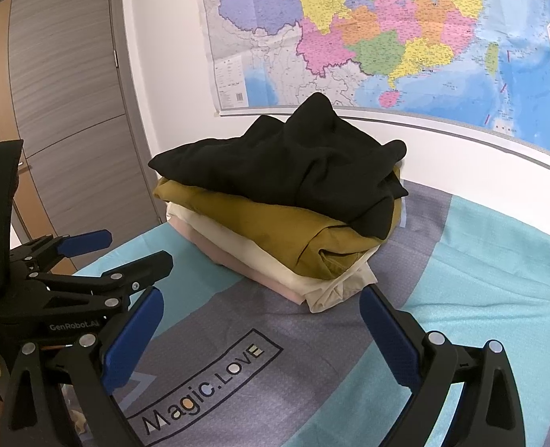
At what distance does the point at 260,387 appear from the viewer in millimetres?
163

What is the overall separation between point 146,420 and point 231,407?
7.4 cm

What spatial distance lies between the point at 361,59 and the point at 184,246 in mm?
392

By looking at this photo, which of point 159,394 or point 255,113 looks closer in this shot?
point 159,394

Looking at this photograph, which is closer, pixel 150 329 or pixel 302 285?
pixel 150 329

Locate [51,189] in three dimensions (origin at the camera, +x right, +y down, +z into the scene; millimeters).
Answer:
(-1098, -169, 837)

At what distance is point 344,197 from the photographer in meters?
0.19

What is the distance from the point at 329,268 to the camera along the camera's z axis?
0.642 ft

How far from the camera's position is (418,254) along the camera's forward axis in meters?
0.26

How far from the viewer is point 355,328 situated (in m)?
0.20

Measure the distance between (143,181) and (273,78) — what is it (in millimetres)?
1082

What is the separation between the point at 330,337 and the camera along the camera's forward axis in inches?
7.65

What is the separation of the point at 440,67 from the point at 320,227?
0.28 metres

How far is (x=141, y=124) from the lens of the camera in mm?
1108

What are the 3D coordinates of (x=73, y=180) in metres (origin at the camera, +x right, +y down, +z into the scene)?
(-1.009, -0.220, 0.917)

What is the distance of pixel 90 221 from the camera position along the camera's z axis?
41.22 inches

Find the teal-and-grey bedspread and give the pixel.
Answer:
(478, 265)
